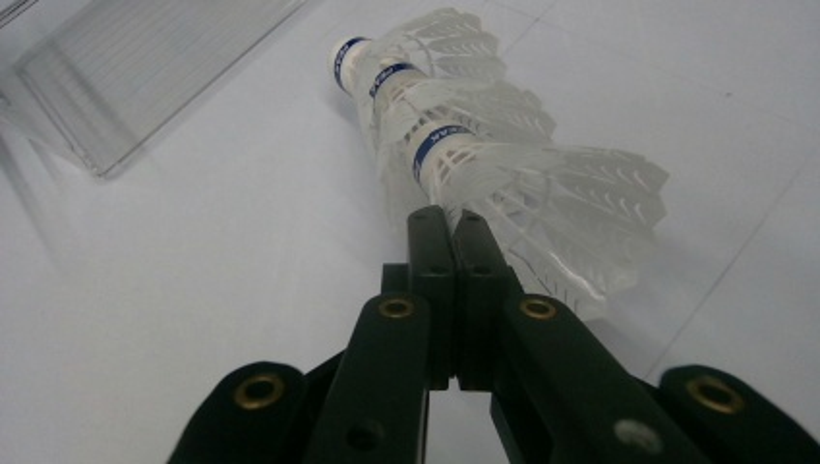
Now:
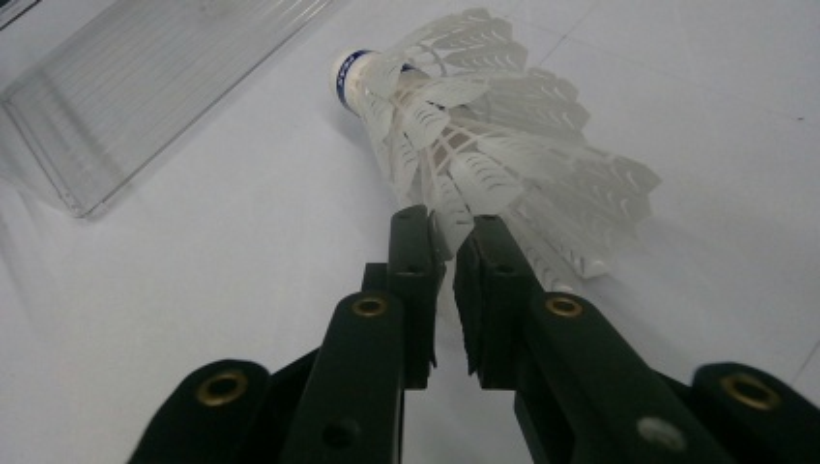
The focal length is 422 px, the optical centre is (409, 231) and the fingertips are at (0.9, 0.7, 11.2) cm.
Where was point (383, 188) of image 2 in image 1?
[376, 169]
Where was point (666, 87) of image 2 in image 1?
[623, 67]
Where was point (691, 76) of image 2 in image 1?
[645, 57]
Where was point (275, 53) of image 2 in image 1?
[276, 30]
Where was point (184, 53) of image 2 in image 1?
[191, 27]
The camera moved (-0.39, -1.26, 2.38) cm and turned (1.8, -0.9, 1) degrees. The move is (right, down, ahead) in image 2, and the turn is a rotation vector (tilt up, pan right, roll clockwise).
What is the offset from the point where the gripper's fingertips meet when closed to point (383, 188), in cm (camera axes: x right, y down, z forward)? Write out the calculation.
Match in image 1: (376, 169)
Lens distortion: small
Corrected for the turn = (376, 169) rotated by (-1.8, 0.9, -1) degrees = (382, 183)
Parallax in y = 183 - 188 = -5 px, too small to triangulate
Depth ≈ 16.5 cm
Right of the camera = (x - centre x) × depth / focal length = (383 - 409) × 16.5 / 422 = -1.0 cm
Down from the camera = (y - centre y) × depth / focal length = (188 - 231) × 16.5 / 422 = -1.7 cm
From the fingertips = (right, down, depth) - fingertips = (-1.0, -1.7, 16.5) - (0.9, 0.7, 11.2) = (-1.9, -2.4, 5.3) cm
Between the fingers? no
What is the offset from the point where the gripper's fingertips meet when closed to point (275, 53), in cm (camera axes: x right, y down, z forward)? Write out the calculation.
Match in image 1: (276, 30)
Lens distortion: small
Corrected for the turn = (276, 30) rotated by (-1.8, 0.9, -1) degrees = (282, 49)
Parallax in x = 282 - 275 = 7 px, too small to triangulate
Depth ≈ 21.9 cm
Right of the camera = (x - centre x) × depth / focal length = (275 - 409) × 21.9 / 422 = -7.0 cm
Down from the camera = (y - centre y) × depth / focal length = (53 - 231) × 21.9 / 422 = -9.2 cm
From the fingertips = (right, down, depth) - fingertips = (-7.0, -9.2, 21.9) - (0.9, 0.7, 11.2) = (-7.9, -9.9, 10.7) cm
Between the fingers? no
